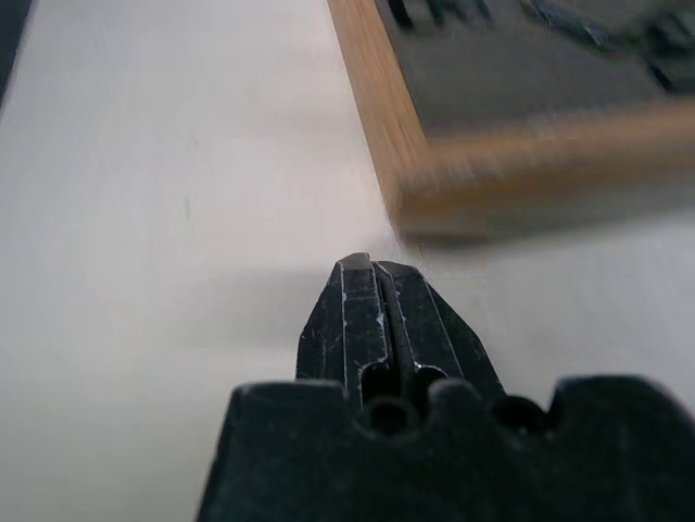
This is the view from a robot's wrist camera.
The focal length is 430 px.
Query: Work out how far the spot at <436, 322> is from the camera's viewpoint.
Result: It's 7 centimeters away.
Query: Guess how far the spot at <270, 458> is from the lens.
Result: Approximately 5 centimeters.
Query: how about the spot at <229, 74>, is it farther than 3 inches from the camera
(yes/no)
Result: yes
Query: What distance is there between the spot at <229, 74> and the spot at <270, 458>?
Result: Somewhere around 14 centimeters.
